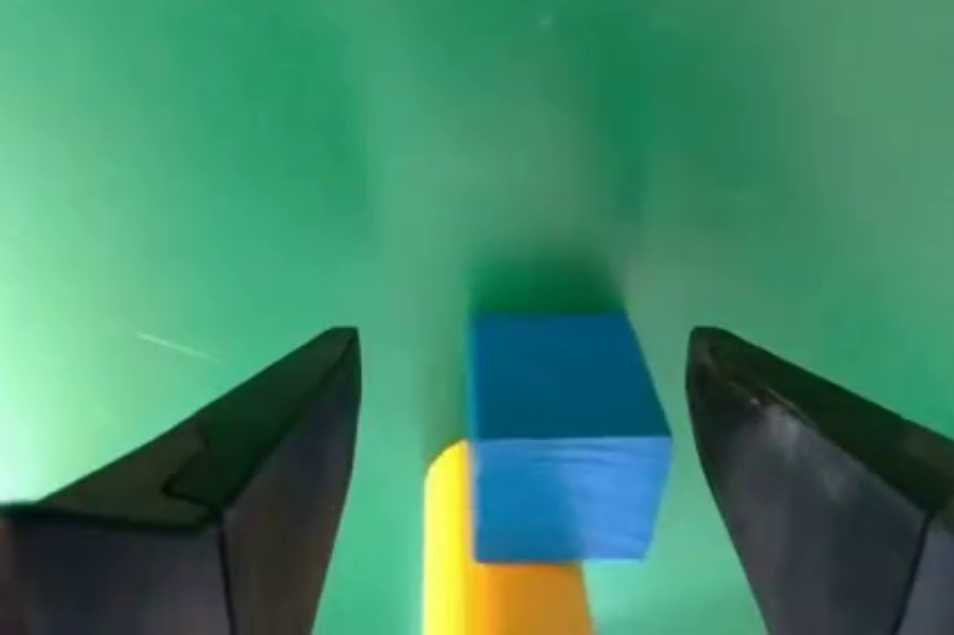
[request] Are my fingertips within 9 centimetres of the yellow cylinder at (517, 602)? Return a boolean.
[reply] True
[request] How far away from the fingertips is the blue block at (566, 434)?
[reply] Close to 0.4 inches.
